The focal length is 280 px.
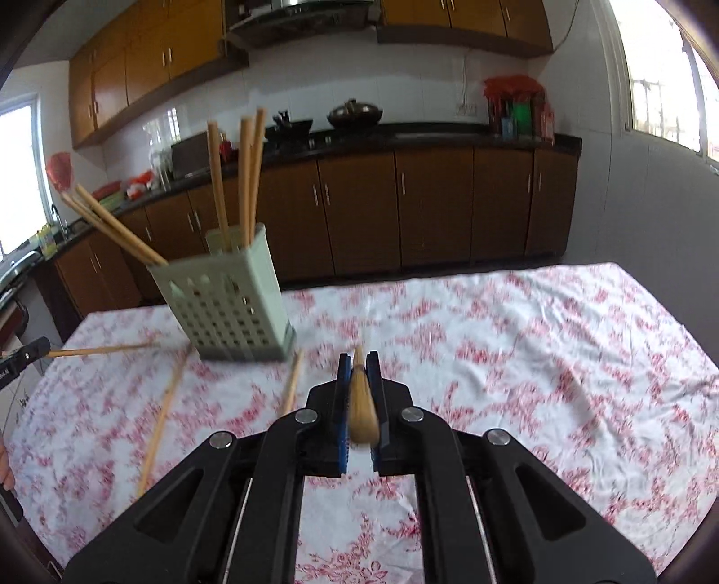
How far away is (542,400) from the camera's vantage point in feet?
0.692

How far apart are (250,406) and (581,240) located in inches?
74.26

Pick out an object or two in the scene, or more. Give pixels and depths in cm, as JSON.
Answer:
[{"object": "table", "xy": [539, 360], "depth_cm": 25.2}, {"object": "holder", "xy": [229, 301], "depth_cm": 25.5}]

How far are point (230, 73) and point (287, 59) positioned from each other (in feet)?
1.376

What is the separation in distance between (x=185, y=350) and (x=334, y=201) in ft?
3.793

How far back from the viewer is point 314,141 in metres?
1.387

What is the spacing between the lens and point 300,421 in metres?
0.074

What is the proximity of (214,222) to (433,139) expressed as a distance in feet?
4.075

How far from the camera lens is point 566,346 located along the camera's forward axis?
0.262 meters

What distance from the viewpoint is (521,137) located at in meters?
1.325

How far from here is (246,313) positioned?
0.862 feet

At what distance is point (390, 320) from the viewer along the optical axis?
0.345m

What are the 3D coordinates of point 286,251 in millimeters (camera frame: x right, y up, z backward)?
(-397, 222, -1487)

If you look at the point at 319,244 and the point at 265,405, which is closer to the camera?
the point at 265,405

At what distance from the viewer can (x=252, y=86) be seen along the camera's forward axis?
4.614 ft

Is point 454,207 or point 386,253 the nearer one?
point 454,207

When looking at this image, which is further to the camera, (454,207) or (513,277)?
(454,207)

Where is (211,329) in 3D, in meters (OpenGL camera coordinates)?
(-0.165, -0.042, -0.278)
